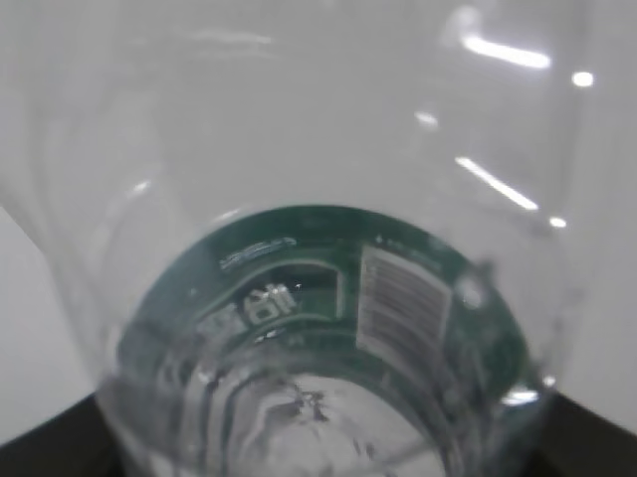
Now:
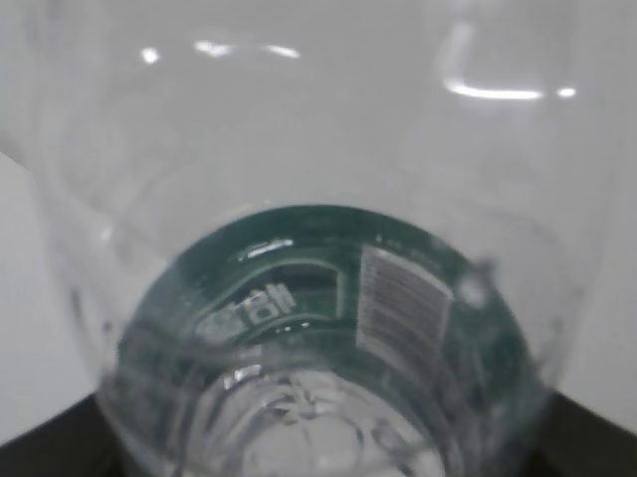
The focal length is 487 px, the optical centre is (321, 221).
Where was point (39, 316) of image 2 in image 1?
out of view
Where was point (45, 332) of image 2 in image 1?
out of view
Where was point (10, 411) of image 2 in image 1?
out of view
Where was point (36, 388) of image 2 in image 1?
out of view
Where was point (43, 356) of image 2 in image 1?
out of view
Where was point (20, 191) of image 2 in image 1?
out of view
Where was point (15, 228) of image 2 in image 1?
out of view
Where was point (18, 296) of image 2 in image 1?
out of view
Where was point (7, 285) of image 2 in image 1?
out of view
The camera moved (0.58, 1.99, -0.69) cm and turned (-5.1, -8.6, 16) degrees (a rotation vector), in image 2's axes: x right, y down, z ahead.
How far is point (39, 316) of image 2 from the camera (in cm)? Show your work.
In image 1: out of view, so can't triangulate
Estimated depth ~ 32.7 cm
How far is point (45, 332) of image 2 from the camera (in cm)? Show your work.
In image 1: out of view, so can't triangulate
Estimated depth ~ 32.0 cm
